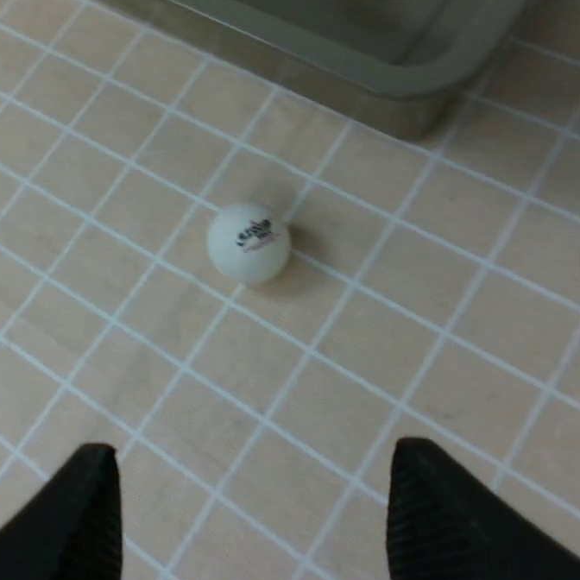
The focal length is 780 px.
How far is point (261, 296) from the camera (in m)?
0.388
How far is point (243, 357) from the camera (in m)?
0.377
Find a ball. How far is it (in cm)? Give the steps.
Location: (249, 231)
Opposite edges: (211, 223), (286, 261)
Span in pixels = √((286 − 211)² + (261 − 223)²) = 84 px
Real span ≈ 4.0 cm
Depth = focal length × real span / span in pixels = 780 × 4.0 / 84 = 37.1 cm
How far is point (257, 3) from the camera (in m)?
0.460
